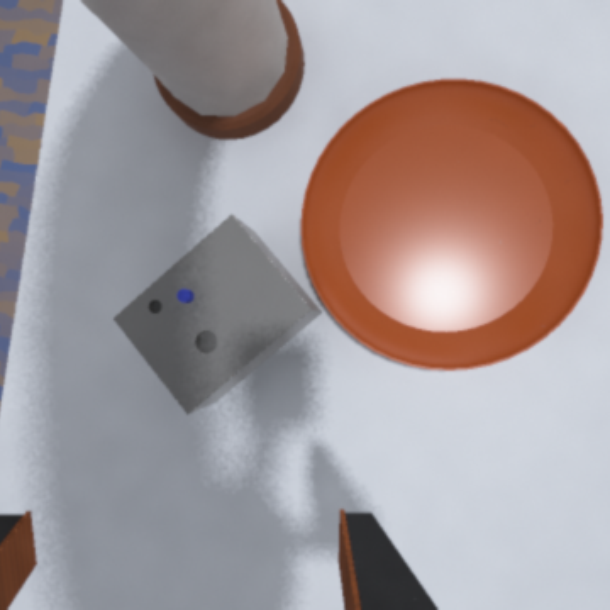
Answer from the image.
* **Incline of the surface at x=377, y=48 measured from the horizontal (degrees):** 0
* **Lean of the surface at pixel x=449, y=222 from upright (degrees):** 90
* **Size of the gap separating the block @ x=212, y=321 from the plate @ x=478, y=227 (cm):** 0.4
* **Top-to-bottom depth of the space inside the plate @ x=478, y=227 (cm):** 1.3
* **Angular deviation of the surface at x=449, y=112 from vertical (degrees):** 68
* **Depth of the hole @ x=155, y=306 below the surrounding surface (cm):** 0.5
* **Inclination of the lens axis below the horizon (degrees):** 82
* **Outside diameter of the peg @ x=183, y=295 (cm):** 0.7
